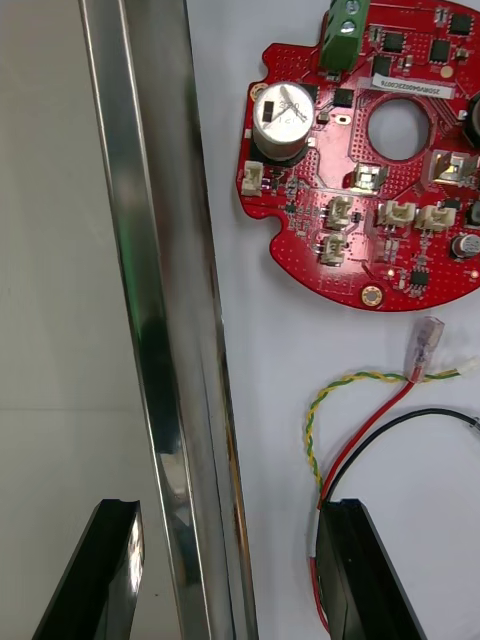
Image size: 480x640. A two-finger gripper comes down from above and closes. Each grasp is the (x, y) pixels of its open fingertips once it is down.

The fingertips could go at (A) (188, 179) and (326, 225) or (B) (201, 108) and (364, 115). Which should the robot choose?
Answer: B

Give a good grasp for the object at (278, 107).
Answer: [[211, 140], [343, 163]]

